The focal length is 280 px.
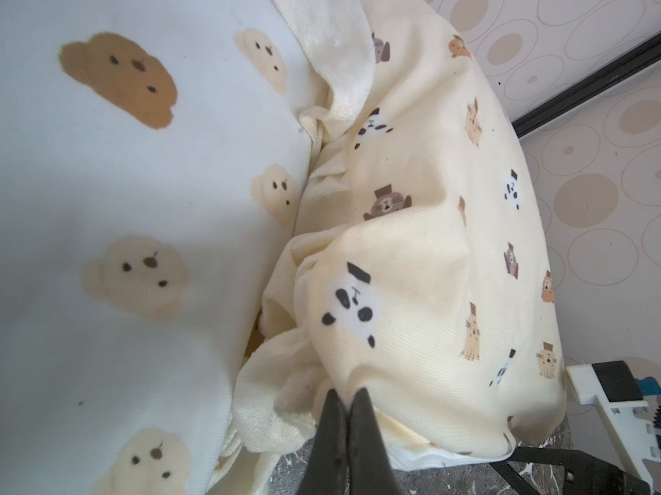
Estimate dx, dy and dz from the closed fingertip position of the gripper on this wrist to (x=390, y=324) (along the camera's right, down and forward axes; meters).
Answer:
(0.019, -0.021, 0.017)

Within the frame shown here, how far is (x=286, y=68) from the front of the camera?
0.193 m

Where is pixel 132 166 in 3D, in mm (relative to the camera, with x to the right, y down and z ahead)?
(-85, -33, 124)

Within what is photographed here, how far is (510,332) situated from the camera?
211mm

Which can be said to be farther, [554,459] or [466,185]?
[554,459]

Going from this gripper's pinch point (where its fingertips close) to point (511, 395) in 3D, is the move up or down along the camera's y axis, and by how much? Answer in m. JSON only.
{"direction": "down", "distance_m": 0.063}

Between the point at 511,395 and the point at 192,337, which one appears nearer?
the point at 192,337

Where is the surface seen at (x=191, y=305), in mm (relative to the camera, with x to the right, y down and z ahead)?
(-67, 26, 138)

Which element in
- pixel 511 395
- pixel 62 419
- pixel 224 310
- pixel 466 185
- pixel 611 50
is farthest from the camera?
pixel 611 50

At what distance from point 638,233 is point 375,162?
0.613 meters

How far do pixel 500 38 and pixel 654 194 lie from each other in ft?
1.253

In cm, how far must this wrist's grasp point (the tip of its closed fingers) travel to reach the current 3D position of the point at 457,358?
7.9

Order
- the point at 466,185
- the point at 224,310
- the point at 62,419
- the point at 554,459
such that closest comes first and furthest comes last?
1. the point at 62,419
2. the point at 224,310
3. the point at 466,185
4. the point at 554,459

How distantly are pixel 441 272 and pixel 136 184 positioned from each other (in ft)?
0.492

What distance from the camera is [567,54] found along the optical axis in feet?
1.657

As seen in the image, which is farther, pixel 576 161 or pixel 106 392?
pixel 576 161

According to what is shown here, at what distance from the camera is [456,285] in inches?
5.91

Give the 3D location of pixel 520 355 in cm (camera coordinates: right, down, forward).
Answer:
(16.0, 8.5, 22.5)

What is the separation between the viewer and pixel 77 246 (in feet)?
0.370

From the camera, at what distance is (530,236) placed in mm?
270

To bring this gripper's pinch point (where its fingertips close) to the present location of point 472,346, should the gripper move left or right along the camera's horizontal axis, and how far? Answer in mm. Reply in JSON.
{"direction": "right", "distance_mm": 81}

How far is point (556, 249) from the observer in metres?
0.581

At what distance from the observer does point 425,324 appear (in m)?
0.126

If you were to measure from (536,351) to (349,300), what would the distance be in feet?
0.781

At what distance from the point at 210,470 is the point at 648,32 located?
84.8 cm

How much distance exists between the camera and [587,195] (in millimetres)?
544

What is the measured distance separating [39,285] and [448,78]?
0.871ft
